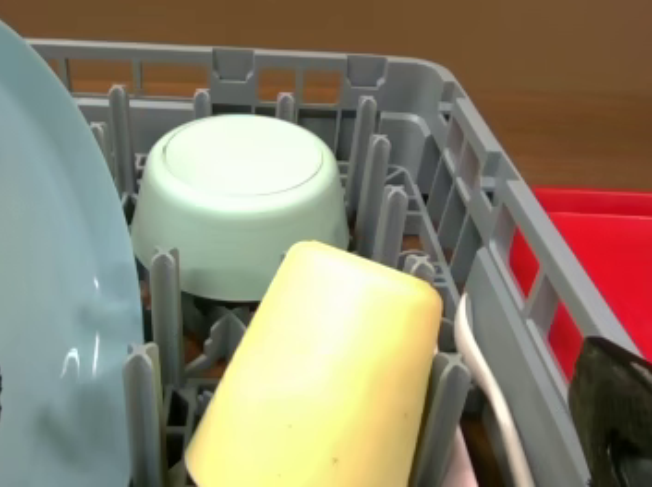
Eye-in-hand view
With respect to the yellow cup near column 311, row 421, what is the relative position of the bowl near column 241, row 183 along the camera's left/right, up/down and forward/back axes? 0.029 metres left, then 0.062 metres up, then 0.117 metres forward
Does the bowl near column 241, row 183 measure under 0.2 metres across? Return a boolean. true
